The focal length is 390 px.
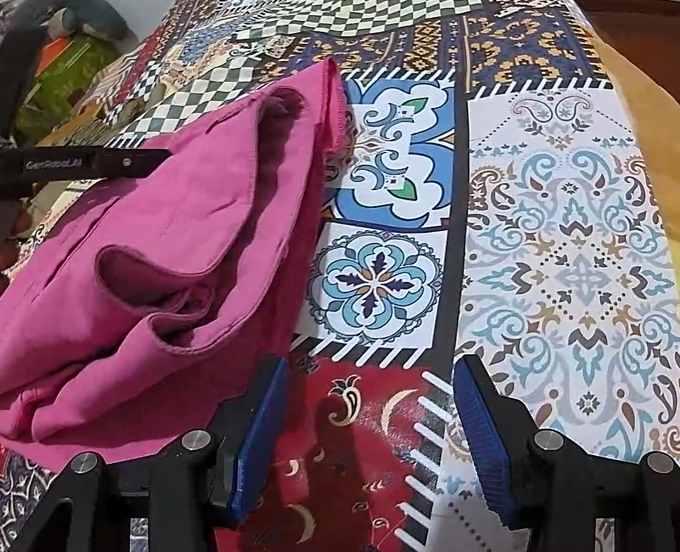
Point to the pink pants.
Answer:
(158, 261)

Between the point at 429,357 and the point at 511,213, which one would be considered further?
the point at 511,213

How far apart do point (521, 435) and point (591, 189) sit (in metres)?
0.140

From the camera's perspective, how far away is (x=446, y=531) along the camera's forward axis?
4.30 inches

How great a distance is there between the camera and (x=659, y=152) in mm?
161

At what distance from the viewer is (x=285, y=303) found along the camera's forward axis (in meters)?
0.166

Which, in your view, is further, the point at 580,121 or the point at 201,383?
the point at 580,121

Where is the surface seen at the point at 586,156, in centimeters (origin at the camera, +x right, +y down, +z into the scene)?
(12.7, -6.2, 16.8)

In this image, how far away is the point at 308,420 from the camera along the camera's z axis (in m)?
0.144

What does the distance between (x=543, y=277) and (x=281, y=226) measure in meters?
0.113

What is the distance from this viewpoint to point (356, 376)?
0.153 meters

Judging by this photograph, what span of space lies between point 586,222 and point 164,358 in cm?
18.0

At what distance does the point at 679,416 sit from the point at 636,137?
0.494 ft

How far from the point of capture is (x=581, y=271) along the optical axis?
0.140m

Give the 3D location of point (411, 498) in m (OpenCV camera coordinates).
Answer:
(0.024, 0.077, 0.119)

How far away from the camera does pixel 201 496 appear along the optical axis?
0.064 metres

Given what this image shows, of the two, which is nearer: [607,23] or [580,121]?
[580,121]

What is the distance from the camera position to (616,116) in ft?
0.553
